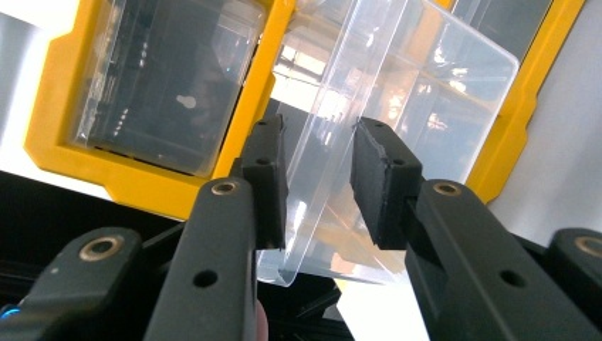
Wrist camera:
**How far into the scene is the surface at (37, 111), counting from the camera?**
About 15.9 cm

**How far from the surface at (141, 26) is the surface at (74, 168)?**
About 8.8 cm

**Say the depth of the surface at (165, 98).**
About 18.8 cm

